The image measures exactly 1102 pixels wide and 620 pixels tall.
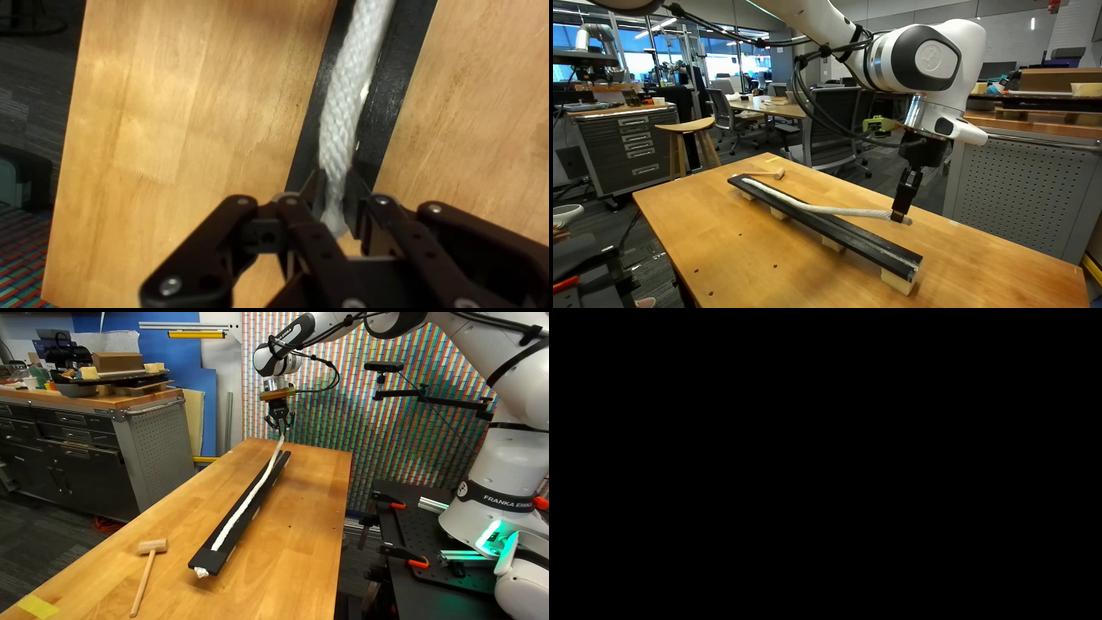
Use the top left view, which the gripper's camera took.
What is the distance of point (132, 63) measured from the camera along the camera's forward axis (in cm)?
33.5

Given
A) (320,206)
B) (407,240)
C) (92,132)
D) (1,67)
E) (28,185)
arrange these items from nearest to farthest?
(407,240)
(320,206)
(92,132)
(28,185)
(1,67)

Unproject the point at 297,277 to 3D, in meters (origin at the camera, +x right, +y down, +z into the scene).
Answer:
(0.006, 0.035, 0.089)

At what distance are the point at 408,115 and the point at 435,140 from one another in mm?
33

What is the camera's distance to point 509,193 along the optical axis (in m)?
0.28

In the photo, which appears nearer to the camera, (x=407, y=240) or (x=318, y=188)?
(x=407, y=240)

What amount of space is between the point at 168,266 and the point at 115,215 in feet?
1.06

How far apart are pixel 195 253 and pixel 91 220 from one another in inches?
13.72

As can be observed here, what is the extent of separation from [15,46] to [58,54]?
19.8cm

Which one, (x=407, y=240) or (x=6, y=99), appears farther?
(x=6, y=99)

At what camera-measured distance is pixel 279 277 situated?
0.396ft

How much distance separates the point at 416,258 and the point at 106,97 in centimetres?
35.8

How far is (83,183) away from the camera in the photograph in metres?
0.37

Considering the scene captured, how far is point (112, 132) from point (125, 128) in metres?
0.02

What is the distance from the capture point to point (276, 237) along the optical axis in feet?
0.38

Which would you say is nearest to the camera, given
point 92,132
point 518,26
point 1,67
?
point 518,26

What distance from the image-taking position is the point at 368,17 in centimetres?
15.9

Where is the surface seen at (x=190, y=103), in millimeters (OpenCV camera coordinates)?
(-89, -54, 329)

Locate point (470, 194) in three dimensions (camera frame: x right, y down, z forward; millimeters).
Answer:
(177, 36, 288)

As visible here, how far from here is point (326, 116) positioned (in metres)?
0.17

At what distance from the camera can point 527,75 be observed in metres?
0.27

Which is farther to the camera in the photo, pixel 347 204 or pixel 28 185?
pixel 28 185

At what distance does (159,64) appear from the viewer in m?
0.33
